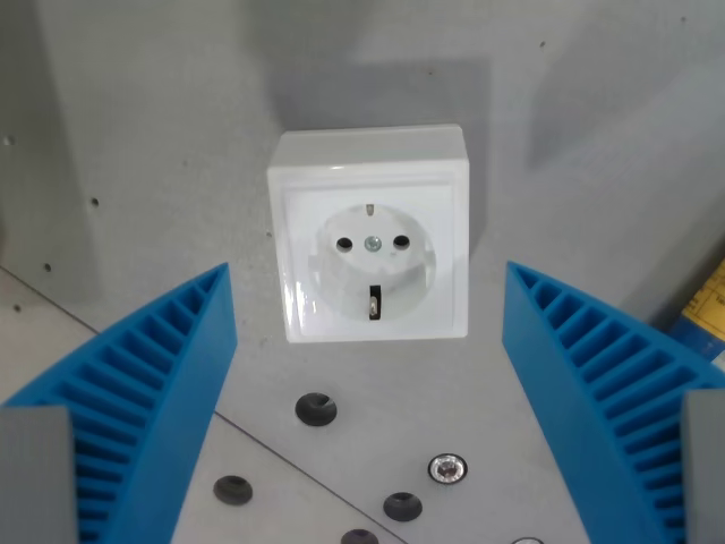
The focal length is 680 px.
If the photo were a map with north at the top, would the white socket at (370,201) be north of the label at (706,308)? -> Yes
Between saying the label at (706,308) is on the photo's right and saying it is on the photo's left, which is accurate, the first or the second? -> The first
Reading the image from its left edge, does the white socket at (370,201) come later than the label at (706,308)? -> No
